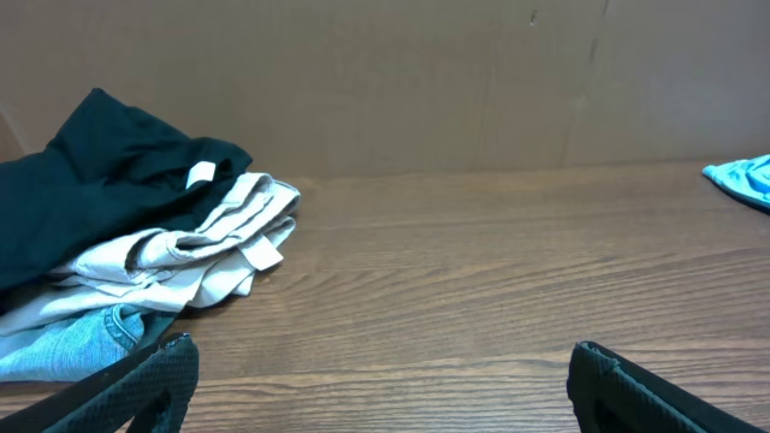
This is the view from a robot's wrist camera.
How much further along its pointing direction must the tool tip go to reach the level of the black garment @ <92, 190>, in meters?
0.238 meters
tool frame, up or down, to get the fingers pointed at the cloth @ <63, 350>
down
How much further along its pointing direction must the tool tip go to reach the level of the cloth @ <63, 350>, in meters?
0.130 meters
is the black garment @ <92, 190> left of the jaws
yes
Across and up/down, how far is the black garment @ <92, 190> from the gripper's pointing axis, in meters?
left by 0.253 meters, down by 0.054 meters
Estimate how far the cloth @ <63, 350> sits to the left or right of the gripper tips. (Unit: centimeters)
left by 22.5 centimeters
